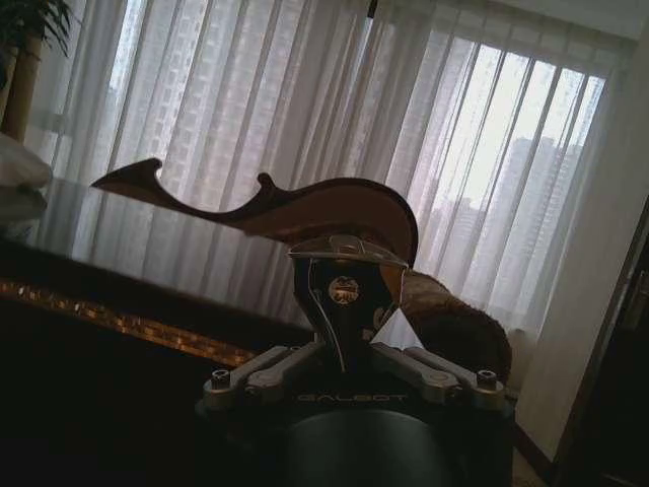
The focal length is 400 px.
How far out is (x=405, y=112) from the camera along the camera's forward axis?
2.526m

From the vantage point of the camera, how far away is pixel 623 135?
6.140ft

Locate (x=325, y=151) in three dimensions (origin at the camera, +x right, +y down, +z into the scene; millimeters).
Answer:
(30, -607, 2539)

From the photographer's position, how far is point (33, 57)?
2202mm

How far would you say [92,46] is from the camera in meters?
2.503

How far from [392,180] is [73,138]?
2086 mm

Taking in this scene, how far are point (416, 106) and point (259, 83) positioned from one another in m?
1.008

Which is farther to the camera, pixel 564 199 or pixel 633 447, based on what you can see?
pixel 564 199

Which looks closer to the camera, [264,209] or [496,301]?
[264,209]

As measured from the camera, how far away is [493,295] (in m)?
2.583

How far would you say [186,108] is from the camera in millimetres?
2516

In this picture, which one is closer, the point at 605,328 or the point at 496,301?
the point at 605,328

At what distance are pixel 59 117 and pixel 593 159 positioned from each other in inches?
135.97

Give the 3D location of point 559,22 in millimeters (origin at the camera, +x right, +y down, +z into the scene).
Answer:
(1480, -1387, 2436)

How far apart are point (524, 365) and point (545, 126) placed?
5.118 ft

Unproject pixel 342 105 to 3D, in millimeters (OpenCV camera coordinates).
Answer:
(139, -900, 2518)

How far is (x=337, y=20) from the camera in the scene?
247.6 centimetres

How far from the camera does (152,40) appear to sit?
8.164 ft

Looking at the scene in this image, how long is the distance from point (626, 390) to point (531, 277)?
3.609ft

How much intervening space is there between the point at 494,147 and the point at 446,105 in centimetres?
40.9

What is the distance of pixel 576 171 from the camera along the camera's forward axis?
2537 millimetres
